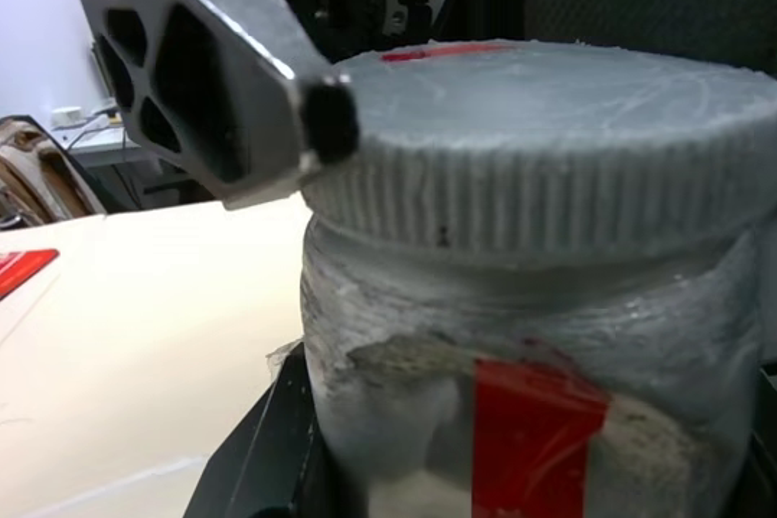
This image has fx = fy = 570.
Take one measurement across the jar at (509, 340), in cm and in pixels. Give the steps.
Real size ≈ 4.8 cm
Opposite edges: (306, 334), (758, 348)
Size in the image = √((758 − 306)² + (348 − 334)²) = 452 px
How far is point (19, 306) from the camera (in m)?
0.55
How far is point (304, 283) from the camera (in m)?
0.06
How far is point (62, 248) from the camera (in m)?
0.69
